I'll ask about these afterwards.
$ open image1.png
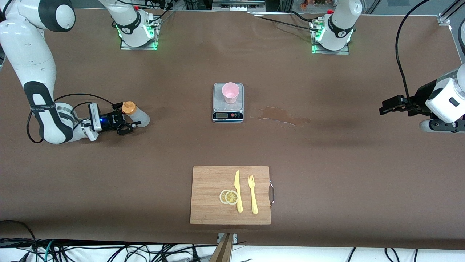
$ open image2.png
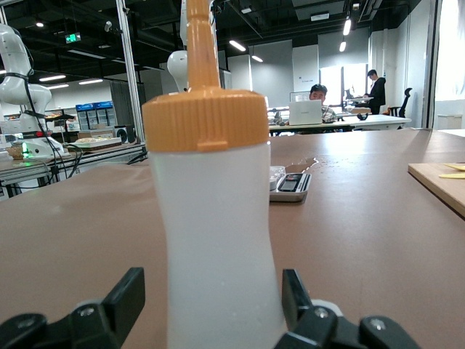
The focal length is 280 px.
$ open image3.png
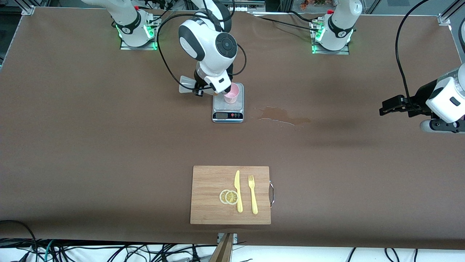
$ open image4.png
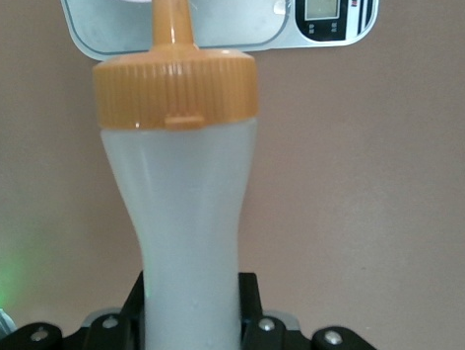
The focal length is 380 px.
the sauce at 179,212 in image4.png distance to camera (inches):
4.4
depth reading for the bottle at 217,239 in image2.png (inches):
3.6
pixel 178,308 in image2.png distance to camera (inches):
4.0
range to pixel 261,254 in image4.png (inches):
15.4
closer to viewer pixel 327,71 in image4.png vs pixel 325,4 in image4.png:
pixel 325,4 in image4.png
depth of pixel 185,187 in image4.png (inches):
4.3
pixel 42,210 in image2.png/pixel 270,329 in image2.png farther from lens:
pixel 42,210 in image2.png
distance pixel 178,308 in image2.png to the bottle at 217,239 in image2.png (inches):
1.3
